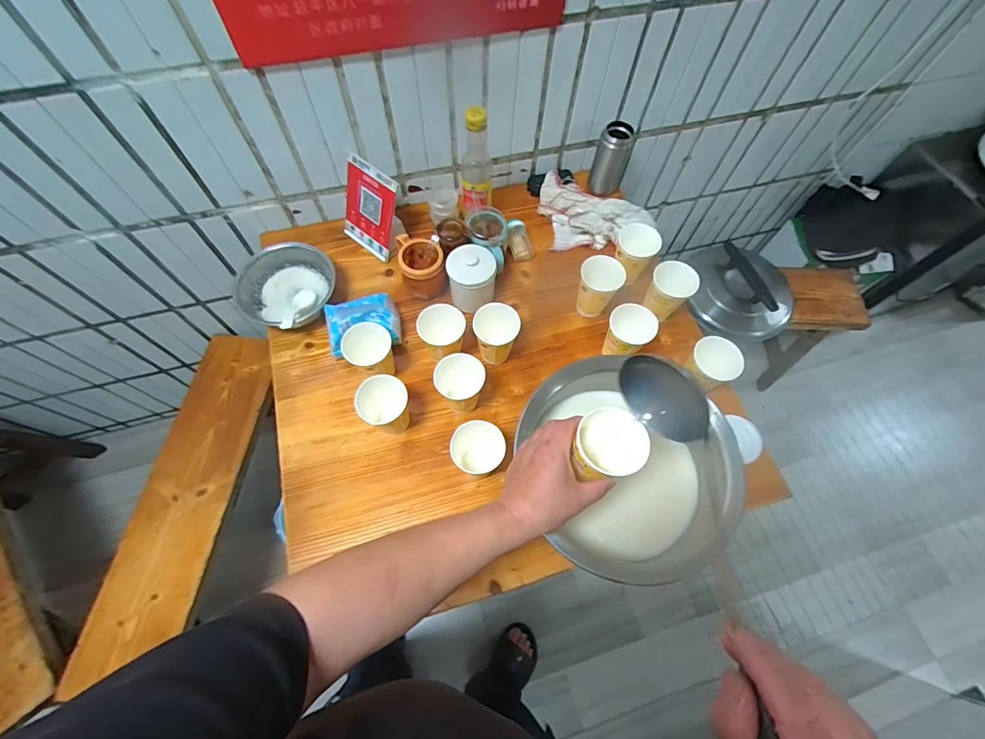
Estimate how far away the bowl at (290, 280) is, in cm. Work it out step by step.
Edge pixels: (233, 286), (335, 286)
Physical size: about 19.5 cm
Apparent size = 335 - 233 = 102 px
Focal length: about 420 px
Depth = focal length * physical size / apparent size = 420 * 19.5 / 102 = 80.3 cm
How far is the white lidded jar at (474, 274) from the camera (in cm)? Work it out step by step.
Edge pixels: (471, 243), (470, 314)
Physical size: about 13.2 cm
Apparent size = sqrt((471 - 470)^2 + (314 - 243)^2) = 71 px
Depth = focal length * physical size / apparent size = 420 * 13.2 / 71 = 78.1 cm
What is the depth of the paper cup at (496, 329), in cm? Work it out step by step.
Edge pixels: (495, 302), (495, 365)
Physical size: about 11.1 cm
Apparent size = 365 - 302 = 63 px
Depth = focal length * physical size / apparent size = 420 * 11.1 / 63 = 74.0 cm
